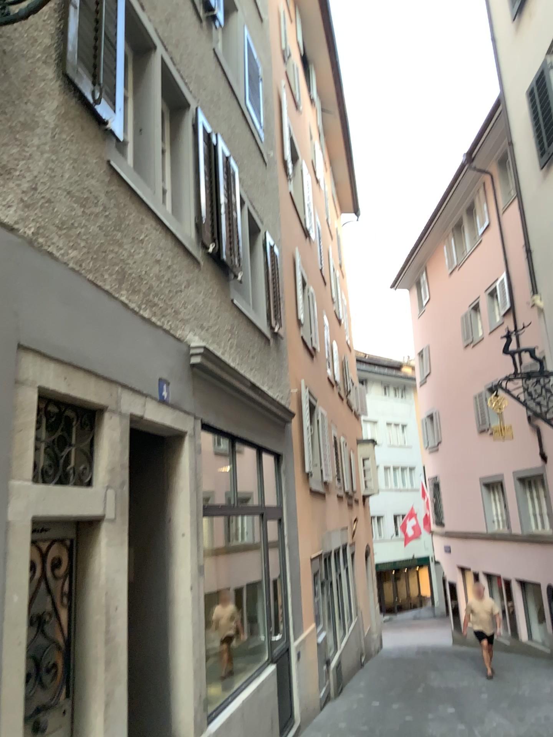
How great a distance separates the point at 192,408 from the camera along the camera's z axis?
4.61 meters

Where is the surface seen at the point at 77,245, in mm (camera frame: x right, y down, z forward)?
(-1062, -647, 3270)

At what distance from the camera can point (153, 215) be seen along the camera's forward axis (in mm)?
4320

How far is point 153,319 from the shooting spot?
4.10m

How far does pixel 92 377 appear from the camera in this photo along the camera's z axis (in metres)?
3.31

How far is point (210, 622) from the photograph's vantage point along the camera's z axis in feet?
14.9

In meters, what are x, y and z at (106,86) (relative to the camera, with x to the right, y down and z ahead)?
(-1.00, -1.64, 3.60)

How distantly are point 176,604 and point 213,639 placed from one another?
47 centimetres

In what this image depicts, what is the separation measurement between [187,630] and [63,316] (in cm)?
249

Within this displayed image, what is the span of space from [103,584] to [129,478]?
49.9 inches

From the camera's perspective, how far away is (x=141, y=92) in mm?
4578

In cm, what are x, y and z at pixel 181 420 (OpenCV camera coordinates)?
(-68, 38, 435)

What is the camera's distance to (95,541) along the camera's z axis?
323cm

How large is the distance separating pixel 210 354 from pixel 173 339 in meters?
0.60

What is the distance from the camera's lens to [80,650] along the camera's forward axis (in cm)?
307

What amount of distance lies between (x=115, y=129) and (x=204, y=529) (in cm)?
284

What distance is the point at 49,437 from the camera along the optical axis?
3037 millimetres
